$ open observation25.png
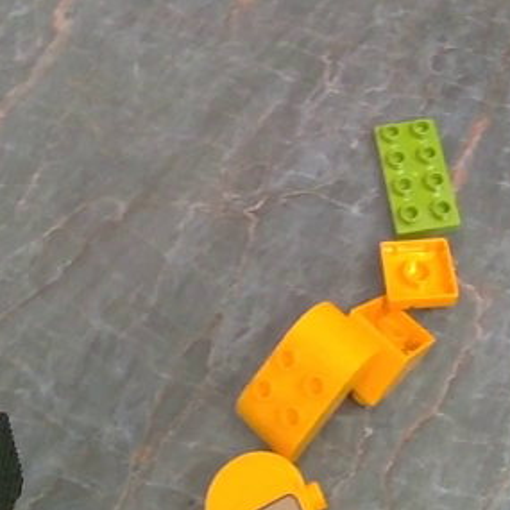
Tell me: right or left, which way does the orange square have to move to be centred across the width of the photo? left
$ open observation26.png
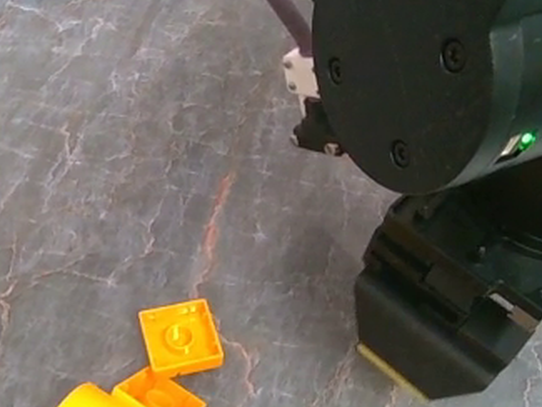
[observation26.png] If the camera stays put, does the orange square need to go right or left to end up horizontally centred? right
